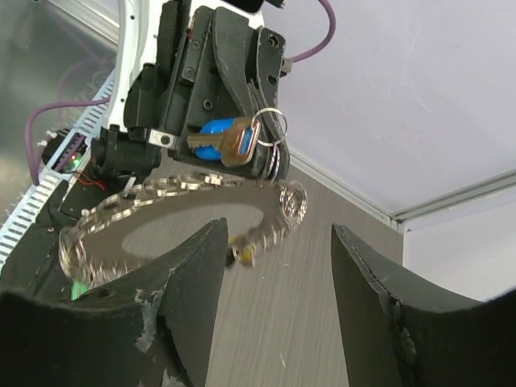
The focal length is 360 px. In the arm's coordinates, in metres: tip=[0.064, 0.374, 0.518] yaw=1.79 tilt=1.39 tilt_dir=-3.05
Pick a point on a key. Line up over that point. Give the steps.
Key: at (234, 144)
Where the gripper would land: (77, 327)
Error right in the picture ≈ -0.013 m, after correcting for the viewing angle (in raw pixels, the point is right of the landing spot)
Error up in the picture ≈ 0.049 m
Picture right, in the arm's axes = (cos(yaw), sin(yaw)) = (cos(1.79), sin(1.79)) = (-0.217, 0.976)
Picture up, in the arm's axes = (-sin(yaw), cos(yaw)) = (-0.976, -0.217)
Move = error right × picture right + error up × picture up = -0.013 × (-0.217, 0.976) + 0.049 × (-0.976, -0.217) = (-0.045, -0.023) m
New position = tip + move = (0.064, 0.374) + (-0.045, -0.023) = (0.019, 0.351) m
Distance to move = √((-0.045)² + (-0.023)²) = 0.051 m
Lined up to begin with (within 0.02 m)? 0.051 ≥ 0.02, so no
